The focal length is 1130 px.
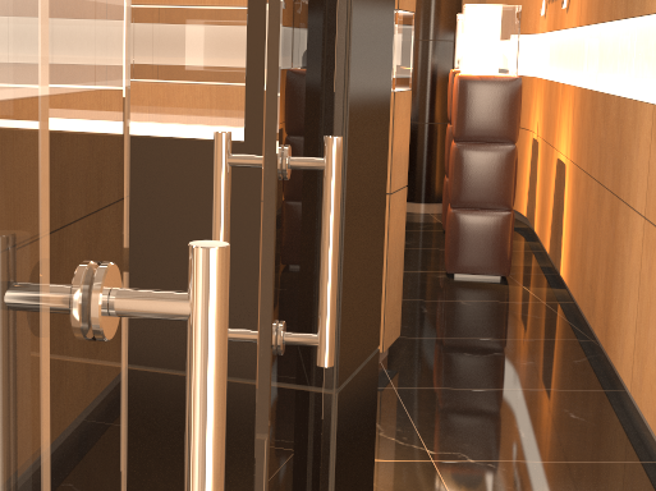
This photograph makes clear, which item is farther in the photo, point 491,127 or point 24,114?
point 491,127

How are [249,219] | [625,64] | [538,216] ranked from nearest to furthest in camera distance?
[249,219], [625,64], [538,216]

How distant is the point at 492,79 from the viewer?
26.8 ft

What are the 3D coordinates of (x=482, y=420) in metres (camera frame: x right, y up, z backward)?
(0.70, -0.80, -5.22)

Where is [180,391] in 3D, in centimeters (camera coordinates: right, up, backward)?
(-33, -32, -251)

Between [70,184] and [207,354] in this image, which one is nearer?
[70,184]

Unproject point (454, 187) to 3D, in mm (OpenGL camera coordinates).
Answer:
(922, 426, -8329)

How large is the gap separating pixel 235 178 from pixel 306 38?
71cm

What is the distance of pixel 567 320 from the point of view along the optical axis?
726cm

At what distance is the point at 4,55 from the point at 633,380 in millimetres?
5104

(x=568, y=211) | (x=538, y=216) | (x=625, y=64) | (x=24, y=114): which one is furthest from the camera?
(x=538, y=216)

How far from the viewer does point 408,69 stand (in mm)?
5953

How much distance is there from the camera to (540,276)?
865cm

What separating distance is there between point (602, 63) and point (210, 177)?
479 cm

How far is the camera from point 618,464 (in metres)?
4.72

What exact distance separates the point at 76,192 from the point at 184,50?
1819 millimetres

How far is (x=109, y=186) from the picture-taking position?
68cm

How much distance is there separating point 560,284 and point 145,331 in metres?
6.25

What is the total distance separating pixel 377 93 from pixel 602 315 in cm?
403

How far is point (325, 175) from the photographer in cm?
152

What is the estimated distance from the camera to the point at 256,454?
1.53m

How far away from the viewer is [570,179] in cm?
788

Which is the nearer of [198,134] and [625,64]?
[198,134]
